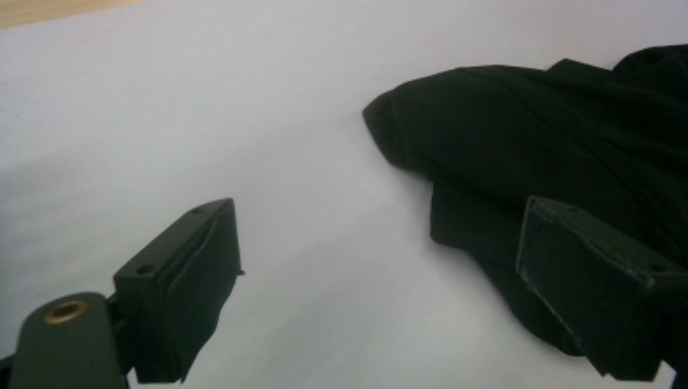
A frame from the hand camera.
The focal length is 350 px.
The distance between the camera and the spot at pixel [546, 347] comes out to 0.156 meters.
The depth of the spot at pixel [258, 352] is 0.146 meters.
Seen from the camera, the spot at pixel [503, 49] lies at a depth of 0.275 meters.
